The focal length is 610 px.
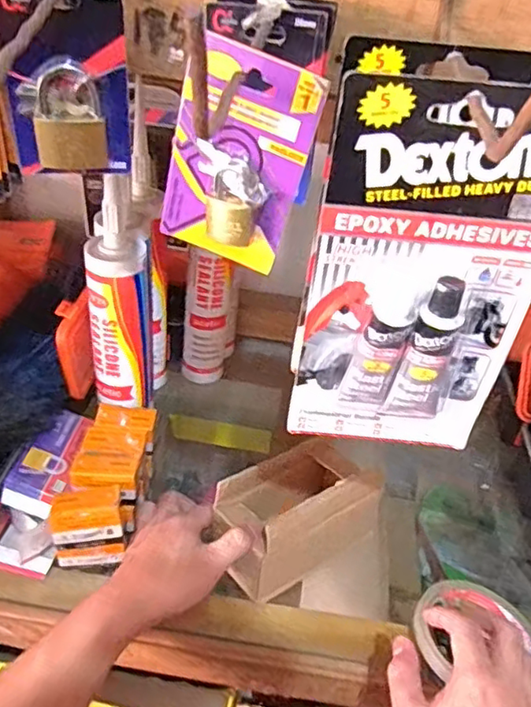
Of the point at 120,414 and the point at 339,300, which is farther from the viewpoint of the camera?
the point at 120,414

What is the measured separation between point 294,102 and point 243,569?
0.358m

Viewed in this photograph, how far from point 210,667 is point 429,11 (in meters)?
0.446

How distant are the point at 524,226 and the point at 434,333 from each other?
0.055m

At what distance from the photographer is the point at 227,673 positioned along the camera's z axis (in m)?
0.456

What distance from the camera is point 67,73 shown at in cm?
29.1

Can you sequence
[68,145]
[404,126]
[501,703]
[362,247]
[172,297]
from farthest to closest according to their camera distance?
1. [172,297]
2. [501,703]
3. [68,145]
4. [362,247]
5. [404,126]

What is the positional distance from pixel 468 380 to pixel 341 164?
0.130 meters

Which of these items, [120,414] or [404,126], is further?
[120,414]

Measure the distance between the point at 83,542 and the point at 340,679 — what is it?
21.5 centimetres

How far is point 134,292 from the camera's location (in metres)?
0.480

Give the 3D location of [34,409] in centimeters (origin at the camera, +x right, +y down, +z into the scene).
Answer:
(-19.5, 4.7, 50.7)

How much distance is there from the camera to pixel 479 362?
292mm

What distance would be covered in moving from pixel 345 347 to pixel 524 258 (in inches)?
3.40

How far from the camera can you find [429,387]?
28.7 centimetres

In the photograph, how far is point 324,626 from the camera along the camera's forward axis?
47.0cm

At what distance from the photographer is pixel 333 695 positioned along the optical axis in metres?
0.460

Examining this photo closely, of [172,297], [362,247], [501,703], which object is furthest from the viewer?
[172,297]

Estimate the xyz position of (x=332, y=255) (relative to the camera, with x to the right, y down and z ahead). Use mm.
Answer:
(28, -42, 257)

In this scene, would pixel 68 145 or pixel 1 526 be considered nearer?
pixel 68 145

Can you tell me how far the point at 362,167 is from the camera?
0.232m

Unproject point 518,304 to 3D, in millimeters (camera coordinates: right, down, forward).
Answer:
(110, -22, 268)

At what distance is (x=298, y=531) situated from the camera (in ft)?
1.485
